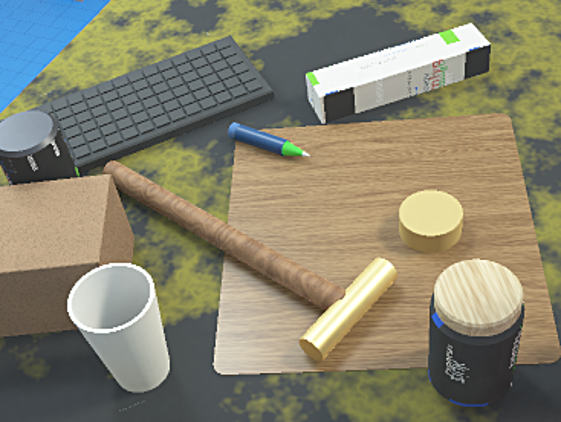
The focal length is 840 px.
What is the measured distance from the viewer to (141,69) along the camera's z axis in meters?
1.029

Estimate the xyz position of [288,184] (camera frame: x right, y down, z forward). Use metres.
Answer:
(0.008, -0.028, 0.880)

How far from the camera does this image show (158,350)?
0.697 metres

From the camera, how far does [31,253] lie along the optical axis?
73.0cm

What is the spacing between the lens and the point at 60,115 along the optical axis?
98.1 centimetres

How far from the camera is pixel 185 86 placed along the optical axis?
990mm

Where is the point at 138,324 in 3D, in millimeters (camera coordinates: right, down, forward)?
(-111, 89, 651)

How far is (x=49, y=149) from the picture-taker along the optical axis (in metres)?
0.790

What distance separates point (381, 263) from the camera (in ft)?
2.482

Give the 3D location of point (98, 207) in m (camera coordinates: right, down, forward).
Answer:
(-0.165, -0.003, 0.760)

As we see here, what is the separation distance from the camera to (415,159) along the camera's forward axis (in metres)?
0.883

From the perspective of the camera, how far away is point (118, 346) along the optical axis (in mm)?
659
